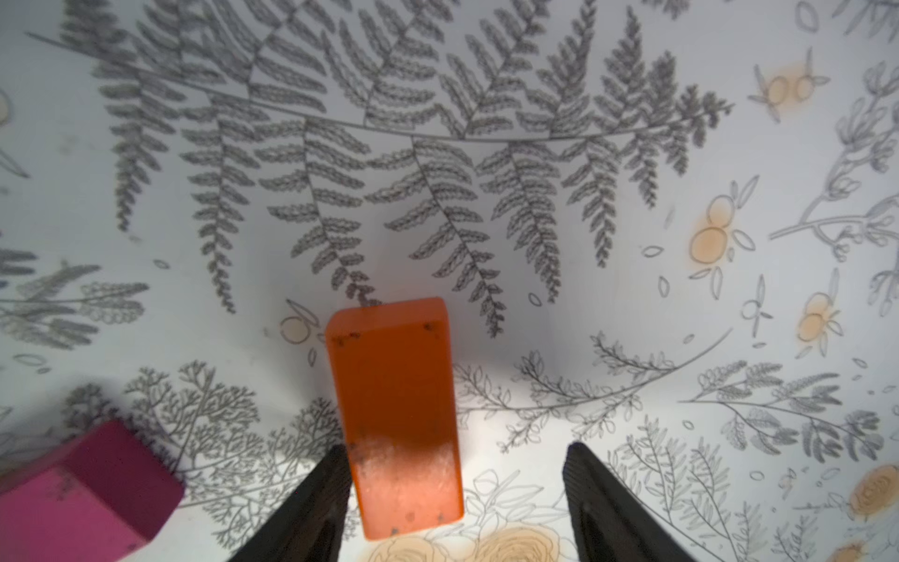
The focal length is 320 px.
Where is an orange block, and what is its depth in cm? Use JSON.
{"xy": [388, 344], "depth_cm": 7.4}
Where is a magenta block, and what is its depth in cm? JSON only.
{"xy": [89, 502], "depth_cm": 7.4}
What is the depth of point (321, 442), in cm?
9.5
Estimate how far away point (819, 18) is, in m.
0.09
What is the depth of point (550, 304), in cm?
9.5
